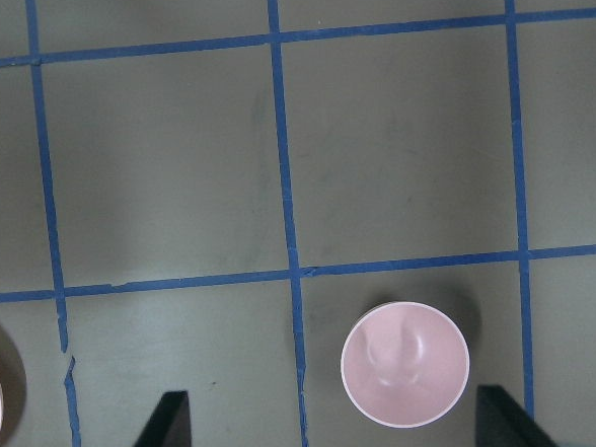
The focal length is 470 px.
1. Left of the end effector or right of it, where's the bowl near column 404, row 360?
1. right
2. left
1.
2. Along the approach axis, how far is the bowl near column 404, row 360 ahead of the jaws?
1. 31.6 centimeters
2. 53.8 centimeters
1.
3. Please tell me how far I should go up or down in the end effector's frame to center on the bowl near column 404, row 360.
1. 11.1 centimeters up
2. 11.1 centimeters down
2.
